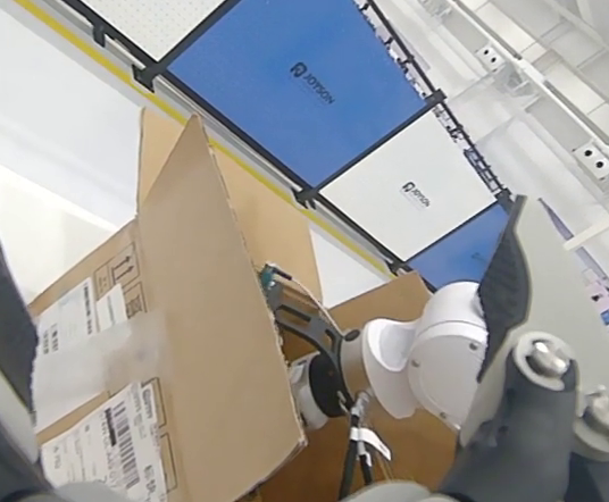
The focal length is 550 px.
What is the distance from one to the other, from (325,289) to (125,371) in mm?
2841

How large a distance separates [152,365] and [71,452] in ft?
0.327

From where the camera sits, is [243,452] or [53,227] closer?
[243,452]

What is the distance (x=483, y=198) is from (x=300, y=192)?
160.9 cm

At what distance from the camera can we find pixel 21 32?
197.4 cm

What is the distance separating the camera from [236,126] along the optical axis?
316.4cm

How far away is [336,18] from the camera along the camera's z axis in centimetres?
278.1

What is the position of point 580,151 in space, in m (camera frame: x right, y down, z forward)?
(3.759, -1.377, 7.711)

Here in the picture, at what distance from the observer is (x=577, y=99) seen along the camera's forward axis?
803.7 centimetres

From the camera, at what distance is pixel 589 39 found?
8075mm

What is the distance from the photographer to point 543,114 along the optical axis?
311.78 inches

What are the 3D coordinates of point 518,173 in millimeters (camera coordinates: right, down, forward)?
(2985, -1109, 7876)

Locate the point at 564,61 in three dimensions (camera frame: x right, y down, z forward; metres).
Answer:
(3.844, -2.807, 8.130)

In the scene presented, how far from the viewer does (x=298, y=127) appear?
3330 mm

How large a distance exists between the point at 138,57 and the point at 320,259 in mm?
1630

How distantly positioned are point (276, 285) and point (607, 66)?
9.072 meters

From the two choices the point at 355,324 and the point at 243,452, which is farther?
the point at 355,324

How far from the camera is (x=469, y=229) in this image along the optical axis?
479.6 cm

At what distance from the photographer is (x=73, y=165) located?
180.8cm

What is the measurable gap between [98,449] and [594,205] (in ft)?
27.122
